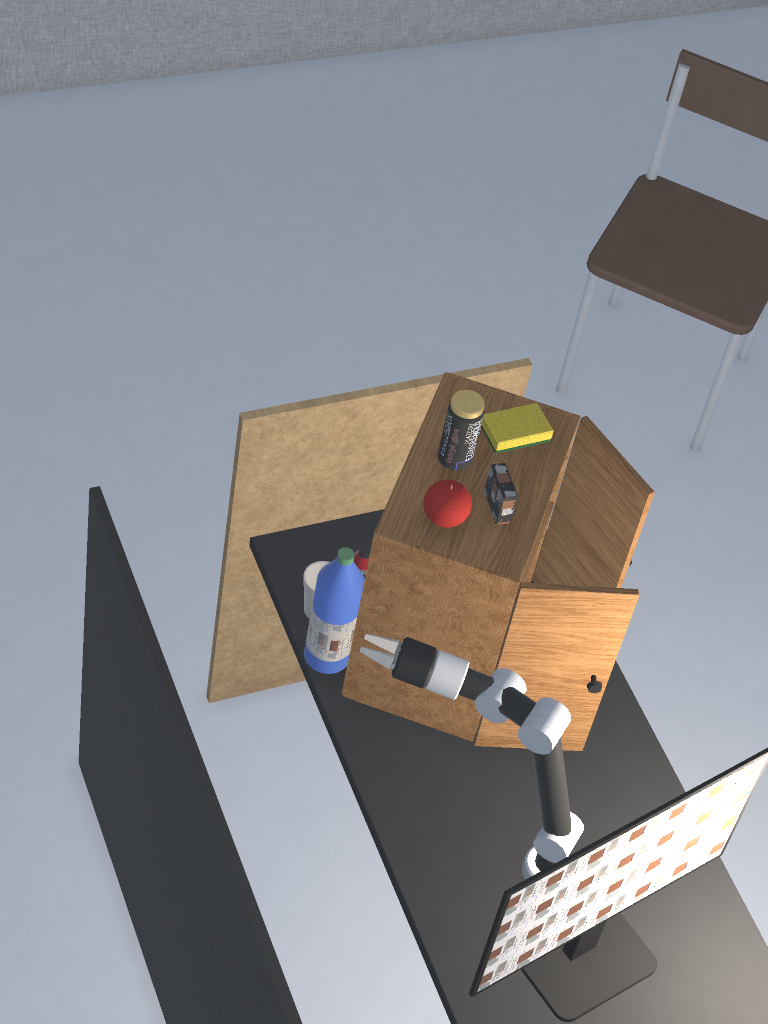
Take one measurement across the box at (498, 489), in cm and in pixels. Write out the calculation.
Physical span ≈ 10.2 cm
Endpoints: (490, 465), (510, 521)
Apparent span = √((510 − 490)² + (521 − 465)²) = 59 px
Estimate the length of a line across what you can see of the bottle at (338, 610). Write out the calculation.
Physical span ≈ 8.5 cm
Endpoints: (312, 605), (357, 614)
Apparent span = √((357 − 312)² + (614 − 605)²) = 46 px
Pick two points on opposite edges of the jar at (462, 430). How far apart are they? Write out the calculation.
Physical span ≈ 6.1 cm
Endpoints: (444, 426), (478, 434)
Apparent span = √((478 − 444)² + (434 − 426)²) = 35 px
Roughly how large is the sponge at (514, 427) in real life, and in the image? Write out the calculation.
Physical span ≈ 11.8 cm
Endpoints: (485, 434), (547, 421)
Apparent span = √((547 − 485)² + (434 − 421)²) = 63 px
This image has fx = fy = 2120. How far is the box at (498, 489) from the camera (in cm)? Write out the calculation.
Depth = focal length × physical span / apparent span = 2120 × 10.2 / 59 = 366.5 cm
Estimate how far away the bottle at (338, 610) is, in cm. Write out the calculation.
Depth = focal length × physical span / apparent span = 2120 × 8.5 / 46 = 391.7 cm
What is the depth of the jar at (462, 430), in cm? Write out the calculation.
Depth = focal length × physical span / apparent span = 2120 × 6.1 / 35 = 369.5 cm
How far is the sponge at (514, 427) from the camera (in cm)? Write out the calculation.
Depth = focal length × physical span / apparent span = 2120 × 11.8 / 63 = 397.1 cm
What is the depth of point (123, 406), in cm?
532.8
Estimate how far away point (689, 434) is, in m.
5.524
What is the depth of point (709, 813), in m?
3.516
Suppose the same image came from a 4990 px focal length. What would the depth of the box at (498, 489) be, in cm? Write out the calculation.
Depth = focal length × physical span / apparent span = 4990 × 10.2 / 59 = 862.7 cm
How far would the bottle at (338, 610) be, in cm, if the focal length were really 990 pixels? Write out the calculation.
Depth = focal length × physical span / apparent span = 990 × 8.5 / 46 = 182.9 cm
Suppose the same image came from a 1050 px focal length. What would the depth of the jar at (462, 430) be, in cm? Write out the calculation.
Depth = focal length × physical span / apparent span = 1050 × 6.1 / 35 = 183.0 cm
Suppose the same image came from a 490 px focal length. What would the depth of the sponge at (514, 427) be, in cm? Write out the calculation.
Depth = focal length × physical span / apparent span = 490 × 11.8 / 63 = 91.8 cm
